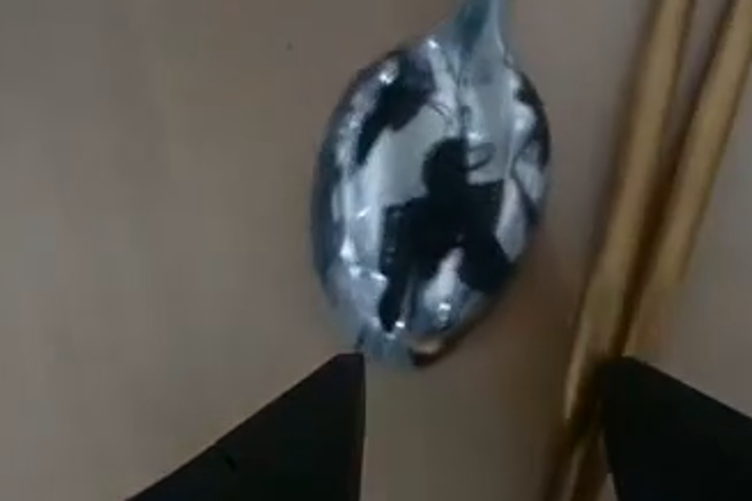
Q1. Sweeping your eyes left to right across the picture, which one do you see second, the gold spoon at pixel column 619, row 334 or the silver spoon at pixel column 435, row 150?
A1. The gold spoon

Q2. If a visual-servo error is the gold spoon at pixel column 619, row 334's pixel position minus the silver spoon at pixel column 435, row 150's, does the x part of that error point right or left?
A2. Right

